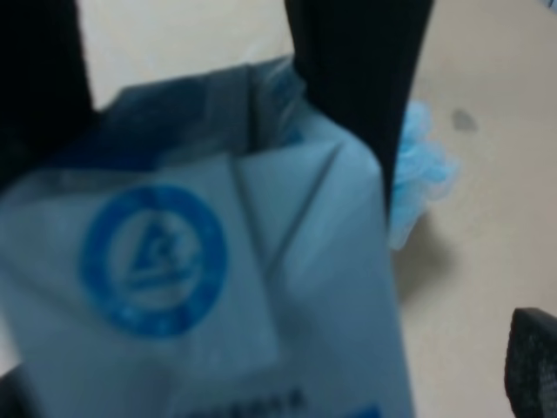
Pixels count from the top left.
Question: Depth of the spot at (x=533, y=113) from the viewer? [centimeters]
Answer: Around 44 centimeters.

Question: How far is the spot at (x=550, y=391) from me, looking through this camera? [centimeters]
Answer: Around 11 centimeters.

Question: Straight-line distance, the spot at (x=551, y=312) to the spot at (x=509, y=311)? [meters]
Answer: Around 0.03 meters.

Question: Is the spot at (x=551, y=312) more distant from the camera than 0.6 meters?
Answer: No.

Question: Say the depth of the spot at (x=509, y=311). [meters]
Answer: Around 0.36 meters.

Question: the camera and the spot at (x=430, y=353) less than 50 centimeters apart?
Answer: Yes.

